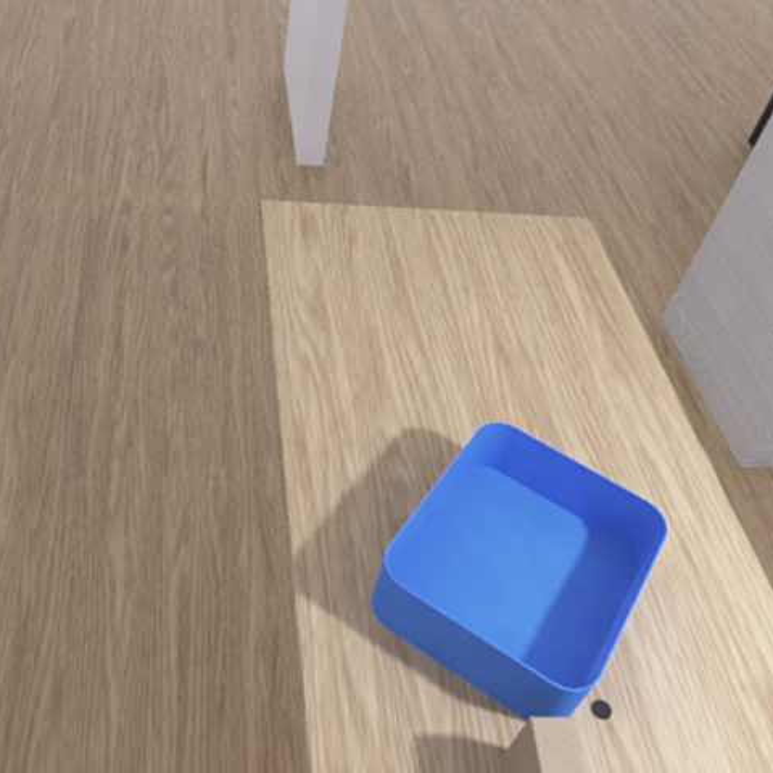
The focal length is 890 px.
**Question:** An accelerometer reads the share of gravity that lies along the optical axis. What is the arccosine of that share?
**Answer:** 45°

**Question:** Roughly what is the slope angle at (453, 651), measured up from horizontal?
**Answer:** 90°

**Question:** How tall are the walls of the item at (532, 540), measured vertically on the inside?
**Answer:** 7.2 centimeters

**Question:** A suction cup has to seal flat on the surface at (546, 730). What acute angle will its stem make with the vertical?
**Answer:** 0°

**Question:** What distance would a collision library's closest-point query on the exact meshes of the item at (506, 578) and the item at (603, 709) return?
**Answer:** 1.2 centimeters

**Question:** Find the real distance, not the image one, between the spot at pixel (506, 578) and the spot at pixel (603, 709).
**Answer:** 14.8 centimeters

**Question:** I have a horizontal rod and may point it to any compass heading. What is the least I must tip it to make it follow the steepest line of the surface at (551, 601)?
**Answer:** 0°

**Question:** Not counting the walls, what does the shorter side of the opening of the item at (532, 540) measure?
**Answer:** 20.6 centimeters

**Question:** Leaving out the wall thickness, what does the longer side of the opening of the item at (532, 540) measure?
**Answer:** 23.6 centimeters

